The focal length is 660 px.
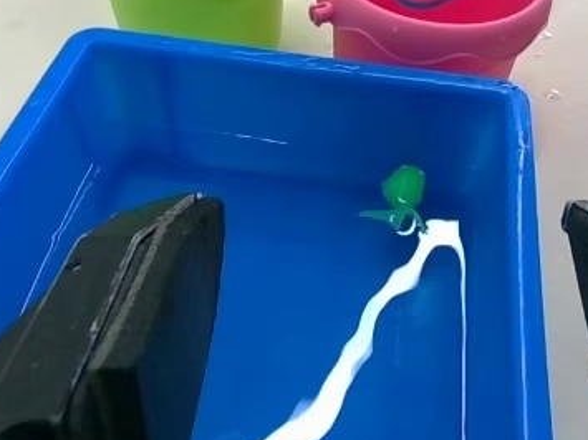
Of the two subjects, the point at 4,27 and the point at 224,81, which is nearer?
the point at 224,81

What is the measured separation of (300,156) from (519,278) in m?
0.123

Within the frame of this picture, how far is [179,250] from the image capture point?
0.076 m

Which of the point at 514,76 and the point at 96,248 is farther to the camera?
the point at 514,76

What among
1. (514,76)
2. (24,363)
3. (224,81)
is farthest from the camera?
(514,76)

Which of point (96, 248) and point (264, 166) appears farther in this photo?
point (264, 166)

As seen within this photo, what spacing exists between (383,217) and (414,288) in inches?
1.49

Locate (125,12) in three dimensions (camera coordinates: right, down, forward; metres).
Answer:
(-0.082, -0.101, 0.320)

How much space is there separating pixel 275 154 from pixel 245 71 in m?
0.044

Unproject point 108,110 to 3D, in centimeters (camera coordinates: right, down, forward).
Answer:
(-7.8, -4.7, 28.2)

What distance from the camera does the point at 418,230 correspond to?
0.920 ft

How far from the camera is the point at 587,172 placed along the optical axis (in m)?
0.328

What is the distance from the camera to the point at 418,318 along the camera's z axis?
255mm

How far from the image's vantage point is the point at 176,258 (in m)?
0.075

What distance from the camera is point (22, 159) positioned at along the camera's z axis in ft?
0.761

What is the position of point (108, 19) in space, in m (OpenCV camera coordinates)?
(-0.111, -0.121, 0.398)

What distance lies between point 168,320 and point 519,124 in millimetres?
197

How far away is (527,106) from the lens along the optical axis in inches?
9.54

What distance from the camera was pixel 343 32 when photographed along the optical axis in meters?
0.275

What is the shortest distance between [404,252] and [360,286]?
0.026 m

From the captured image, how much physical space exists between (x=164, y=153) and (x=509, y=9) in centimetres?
17.6

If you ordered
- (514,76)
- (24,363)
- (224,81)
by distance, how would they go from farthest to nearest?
(514,76), (224,81), (24,363)

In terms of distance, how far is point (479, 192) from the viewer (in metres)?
0.266
